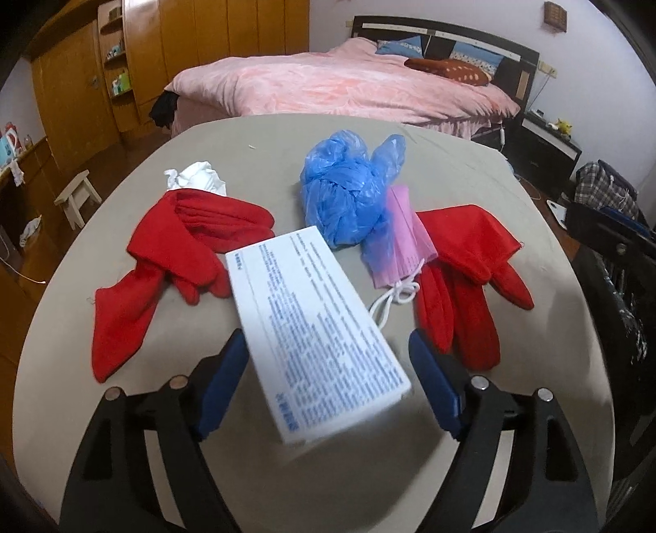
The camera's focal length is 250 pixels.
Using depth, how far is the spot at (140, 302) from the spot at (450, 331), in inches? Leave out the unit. 7.3
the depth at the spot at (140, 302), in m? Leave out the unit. 0.124
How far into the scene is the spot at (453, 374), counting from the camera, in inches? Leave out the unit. 2.9
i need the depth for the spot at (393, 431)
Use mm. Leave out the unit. 101
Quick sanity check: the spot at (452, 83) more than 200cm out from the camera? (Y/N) N
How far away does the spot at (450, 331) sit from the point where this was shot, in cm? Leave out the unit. 12.5
